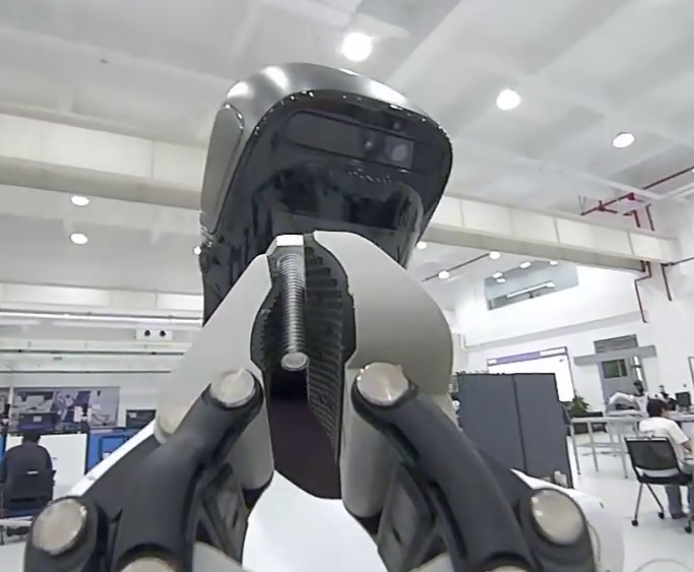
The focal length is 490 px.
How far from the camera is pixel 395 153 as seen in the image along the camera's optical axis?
0.320m

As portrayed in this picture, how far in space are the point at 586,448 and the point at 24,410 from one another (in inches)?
271.17

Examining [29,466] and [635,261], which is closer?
[29,466]

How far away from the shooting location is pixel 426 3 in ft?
13.111

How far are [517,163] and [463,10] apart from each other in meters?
2.663

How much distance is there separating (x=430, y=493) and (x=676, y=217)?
8.589 metres

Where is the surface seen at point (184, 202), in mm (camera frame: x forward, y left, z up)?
(5093, 1773, 866)

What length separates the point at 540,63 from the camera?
4.606 m

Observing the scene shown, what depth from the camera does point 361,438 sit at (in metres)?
0.087

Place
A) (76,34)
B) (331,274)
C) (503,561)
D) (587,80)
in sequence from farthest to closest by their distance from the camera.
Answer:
(587,80)
(76,34)
(331,274)
(503,561)

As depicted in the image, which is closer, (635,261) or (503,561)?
(503,561)

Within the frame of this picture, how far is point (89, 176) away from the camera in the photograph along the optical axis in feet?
15.095

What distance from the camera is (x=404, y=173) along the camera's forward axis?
330mm

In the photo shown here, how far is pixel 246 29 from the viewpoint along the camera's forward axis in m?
4.003

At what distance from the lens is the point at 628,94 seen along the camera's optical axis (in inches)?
198.29

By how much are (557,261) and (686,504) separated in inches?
136.40

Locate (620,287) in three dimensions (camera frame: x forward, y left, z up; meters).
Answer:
(7.021, -3.881, -0.033)

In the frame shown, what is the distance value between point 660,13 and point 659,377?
15.133 feet

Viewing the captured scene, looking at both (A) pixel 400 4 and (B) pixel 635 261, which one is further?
(B) pixel 635 261

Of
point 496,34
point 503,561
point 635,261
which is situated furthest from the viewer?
point 635,261

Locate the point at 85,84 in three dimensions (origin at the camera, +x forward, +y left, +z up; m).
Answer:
(4.388, 2.474, 1.867)

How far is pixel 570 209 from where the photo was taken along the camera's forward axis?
23.965 feet

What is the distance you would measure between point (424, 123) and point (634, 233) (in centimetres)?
781.0
